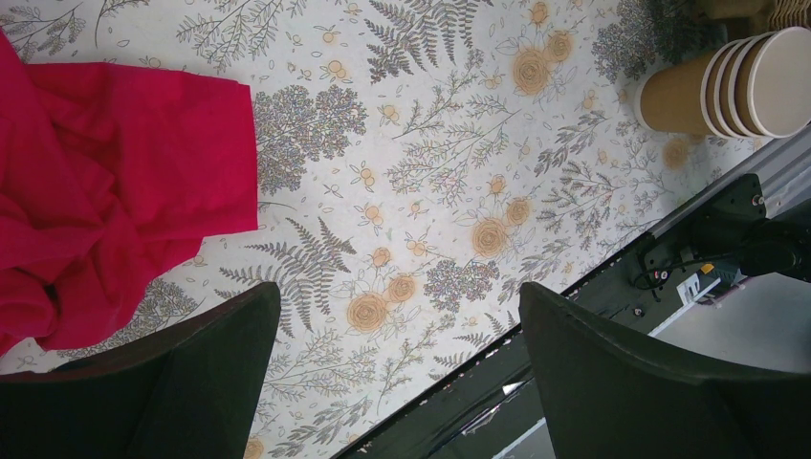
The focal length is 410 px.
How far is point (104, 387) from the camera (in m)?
0.062
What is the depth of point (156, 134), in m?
0.310
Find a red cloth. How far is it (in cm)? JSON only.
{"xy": [127, 141], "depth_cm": 29.9}
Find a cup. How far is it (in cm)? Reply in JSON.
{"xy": [773, 88], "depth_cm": 33.8}
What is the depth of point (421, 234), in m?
0.408
